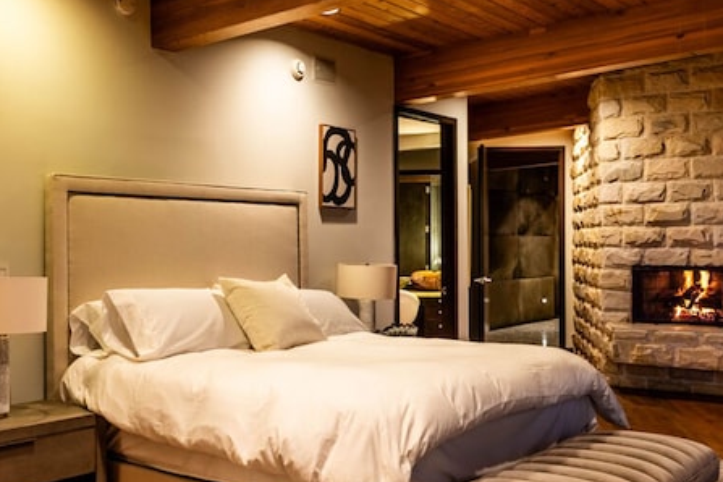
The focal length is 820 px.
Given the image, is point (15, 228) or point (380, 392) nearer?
point (380, 392)

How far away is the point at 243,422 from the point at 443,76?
11.5 ft

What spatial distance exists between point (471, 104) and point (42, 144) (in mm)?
5083

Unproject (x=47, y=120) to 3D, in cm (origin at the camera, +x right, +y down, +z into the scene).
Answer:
(-146, -56, 381)

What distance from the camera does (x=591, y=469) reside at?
2840 mm

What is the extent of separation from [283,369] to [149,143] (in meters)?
1.76

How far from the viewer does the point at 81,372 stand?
11.9 feet

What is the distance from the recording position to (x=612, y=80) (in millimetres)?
6669

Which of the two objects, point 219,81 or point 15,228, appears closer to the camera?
point 15,228

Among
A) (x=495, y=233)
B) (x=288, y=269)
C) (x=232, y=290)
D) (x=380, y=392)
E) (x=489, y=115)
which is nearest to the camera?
(x=380, y=392)

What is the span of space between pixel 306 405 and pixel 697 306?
464 cm

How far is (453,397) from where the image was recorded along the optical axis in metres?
2.82

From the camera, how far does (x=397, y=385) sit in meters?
2.76

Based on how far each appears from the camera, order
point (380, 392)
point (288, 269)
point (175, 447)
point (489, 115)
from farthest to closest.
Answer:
point (489, 115), point (288, 269), point (175, 447), point (380, 392)

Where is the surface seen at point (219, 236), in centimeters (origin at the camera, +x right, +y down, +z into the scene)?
(-78, -2, 450)

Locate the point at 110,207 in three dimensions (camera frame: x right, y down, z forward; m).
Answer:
(-1.22, -0.16, 3.96)

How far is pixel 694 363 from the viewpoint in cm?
613

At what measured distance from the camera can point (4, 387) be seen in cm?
325

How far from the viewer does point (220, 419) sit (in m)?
2.97

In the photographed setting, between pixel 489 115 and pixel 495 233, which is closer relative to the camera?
pixel 489 115

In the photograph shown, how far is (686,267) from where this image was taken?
6380mm

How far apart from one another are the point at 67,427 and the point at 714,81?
5237 millimetres

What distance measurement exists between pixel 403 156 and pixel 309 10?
5.61 metres
